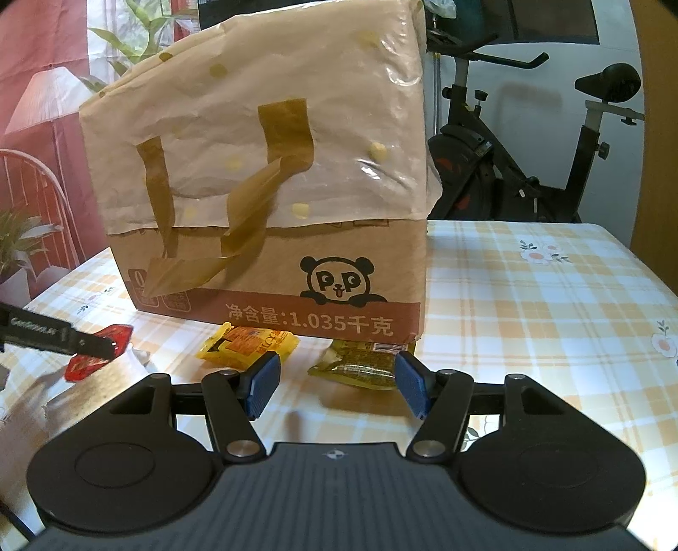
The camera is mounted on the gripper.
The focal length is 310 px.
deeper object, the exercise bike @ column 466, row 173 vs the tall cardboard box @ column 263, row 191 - The exercise bike.
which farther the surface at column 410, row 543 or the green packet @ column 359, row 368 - The green packet @ column 359, row 368.
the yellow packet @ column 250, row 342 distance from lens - 21.2 cm.
